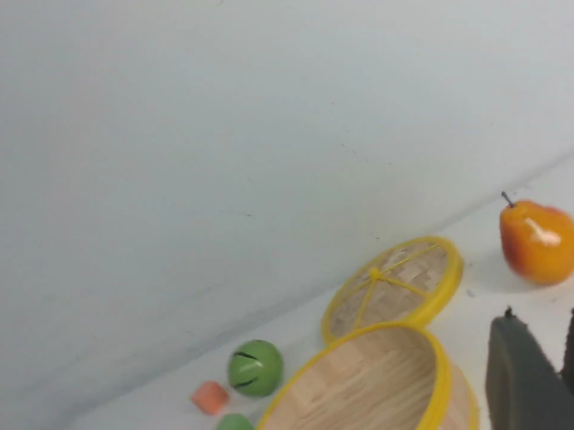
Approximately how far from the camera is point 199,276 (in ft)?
3.143

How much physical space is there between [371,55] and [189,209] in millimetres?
376

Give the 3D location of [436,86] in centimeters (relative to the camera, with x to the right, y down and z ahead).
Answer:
(20.5, -17.6, 73.5)

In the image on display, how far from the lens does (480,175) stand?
2.580 feet

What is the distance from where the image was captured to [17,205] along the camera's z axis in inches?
36.21

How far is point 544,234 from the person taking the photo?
1.738ft

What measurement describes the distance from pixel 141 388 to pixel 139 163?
1.605ft

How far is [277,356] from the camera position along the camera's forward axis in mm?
749

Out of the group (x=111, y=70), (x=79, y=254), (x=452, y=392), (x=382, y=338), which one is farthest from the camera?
(x=79, y=254)

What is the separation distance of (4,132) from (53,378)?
52.5 cm

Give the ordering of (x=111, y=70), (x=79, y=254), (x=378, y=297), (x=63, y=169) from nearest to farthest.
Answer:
(x=378, y=297) < (x=111, y=70) < (x=63, y=169) < (x=79, y=254)

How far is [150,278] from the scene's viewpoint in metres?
0.972

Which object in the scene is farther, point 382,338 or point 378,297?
point 378,297

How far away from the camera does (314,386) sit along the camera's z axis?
61.8cm

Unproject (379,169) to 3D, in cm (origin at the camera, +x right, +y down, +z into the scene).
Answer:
(13.9, -6.8, 80.8)

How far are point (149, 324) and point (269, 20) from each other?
23.34 inches

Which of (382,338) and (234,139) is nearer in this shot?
(382,338)

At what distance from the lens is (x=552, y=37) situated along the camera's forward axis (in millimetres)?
682

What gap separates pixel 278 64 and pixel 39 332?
699mm

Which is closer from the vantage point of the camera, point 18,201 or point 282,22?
point 282,22

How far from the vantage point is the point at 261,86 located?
77.1cm

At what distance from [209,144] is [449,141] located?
35.3 cm

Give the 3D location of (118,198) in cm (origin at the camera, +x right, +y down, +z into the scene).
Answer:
(-26.8, -2.6, 89.4)
